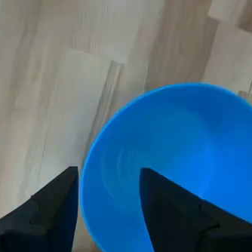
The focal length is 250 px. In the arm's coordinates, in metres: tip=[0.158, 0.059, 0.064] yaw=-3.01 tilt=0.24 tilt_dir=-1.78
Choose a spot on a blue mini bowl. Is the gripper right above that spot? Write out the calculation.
Blue mini bowl: at (189, 166)
Spot straight below the gripper: (100, 155)
Offset right in the picture ≈ 0.067 m
Offset up in the picture ≈ -0.011 m
Picture right, in the arm's axes = (cos(yaw), sin(yaw)) = (cos(-3.01), sin(-3.01)) = (-0.991, -0.131)
Picture up, in the arm's axes = (-sin(yaw), cos(yaw)) = (0.131, -0.991)
Move = offset right × picture right + offset up × picture up = 0.067 × (-0.991, -0.131) + (-0.011) × (0.131, -0.991) = (-0.068, 0.002) m
Goal = tip + move = (0.158, 0.059) + (-0.068, 0.002) = (0.090, 0.061) m
Distance to move = √((-0.068)² + 0.002²) = 0.068 m
Lined up (within 0.02 m)? 0.068 ≥ 0.02, so no
